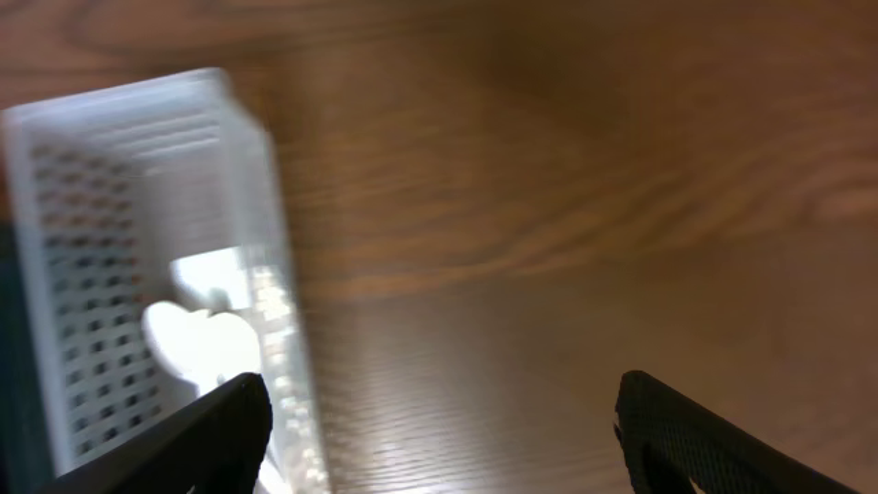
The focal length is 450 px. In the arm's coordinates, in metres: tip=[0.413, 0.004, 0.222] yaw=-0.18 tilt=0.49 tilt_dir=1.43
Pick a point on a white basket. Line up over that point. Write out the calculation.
White basket: at (141, 170)
Spot straight below the gripper: (444, 312)
Gap right in the picture: about -0.227 m
Gap up in the picture: about 0.105 m
Picture right, in the arm's axes = (cos(yaw), sin(yaw)) = (cos(-0.18), sin(-0.18)) = (0.984, -0.179)
Picture up, in the arm's axes = (-sin(yaw), cos(yaw)) = (0.179, 0.984)
Move = gap right * picture right + gap up * picture up = -0.227 * (0.984, -0.179) + 0.105 * (0.179, 0.984) = (-0.205, 0.144) m
New position = tip + move = (0.413, 0.004) + (-0.205, 0.144) = (0.208, 0.148) m
Length of the move = sqrt((-0.205)^2 + 0.144^2) = 0.251 m
Already lined up (within 0.02 m)? 0.251 >= 0.02, so no
